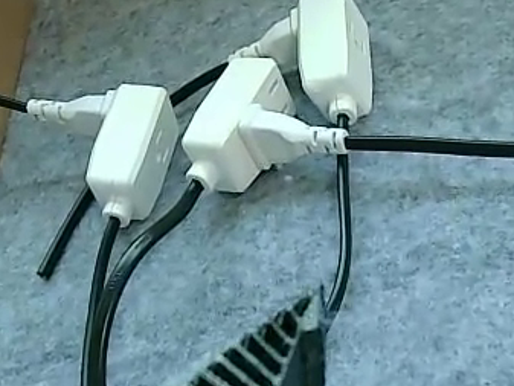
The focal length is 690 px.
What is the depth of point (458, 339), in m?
0.200
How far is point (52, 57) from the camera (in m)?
0.360
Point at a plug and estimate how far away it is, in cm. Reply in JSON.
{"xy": [131, 153], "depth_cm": 25.2}
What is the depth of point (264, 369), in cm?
10.3
